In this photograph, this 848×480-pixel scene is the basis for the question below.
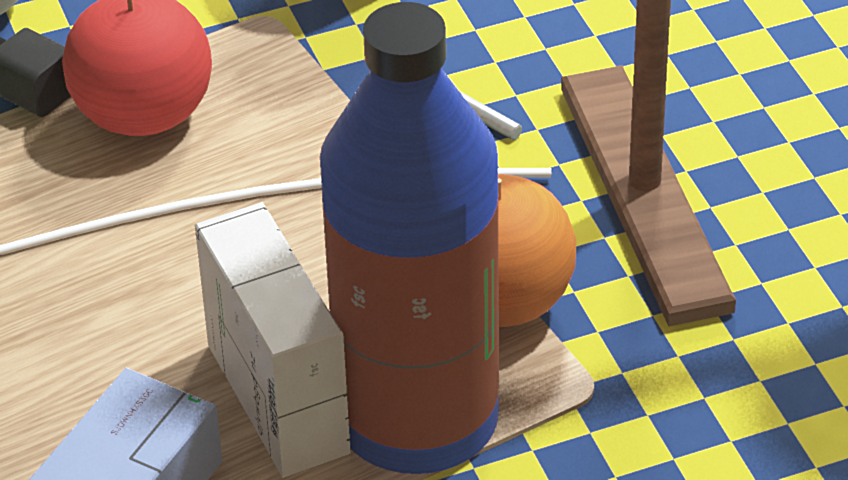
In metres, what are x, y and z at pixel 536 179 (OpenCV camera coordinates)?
(0.051, -0.027, 1.219)

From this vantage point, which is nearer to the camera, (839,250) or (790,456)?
(790,456)

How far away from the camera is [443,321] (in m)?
1.032

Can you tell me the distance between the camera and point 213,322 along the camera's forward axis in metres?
1.120

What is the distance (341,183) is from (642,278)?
0.716 feet

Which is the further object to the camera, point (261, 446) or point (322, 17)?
point (322, 17)

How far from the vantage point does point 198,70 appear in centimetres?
121.5

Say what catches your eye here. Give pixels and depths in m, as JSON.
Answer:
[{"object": "bottle", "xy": [413, 252], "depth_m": 1.004}, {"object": "plug", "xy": [32, 72], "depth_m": 1.235}]

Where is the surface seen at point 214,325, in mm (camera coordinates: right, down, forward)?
(-87, 36, 1120)

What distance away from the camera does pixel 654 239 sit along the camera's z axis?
1173mm

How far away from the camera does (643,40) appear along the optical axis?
1136 millimetres

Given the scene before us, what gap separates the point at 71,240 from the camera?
1193mm

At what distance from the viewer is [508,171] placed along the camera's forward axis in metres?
1.214

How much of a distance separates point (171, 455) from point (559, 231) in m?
0.190

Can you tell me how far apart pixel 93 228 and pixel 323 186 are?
0.698 feet

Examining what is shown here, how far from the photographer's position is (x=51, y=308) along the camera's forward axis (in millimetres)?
1163

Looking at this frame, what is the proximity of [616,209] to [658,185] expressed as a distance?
0.022 metres

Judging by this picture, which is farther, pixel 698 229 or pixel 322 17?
pixel 322 17
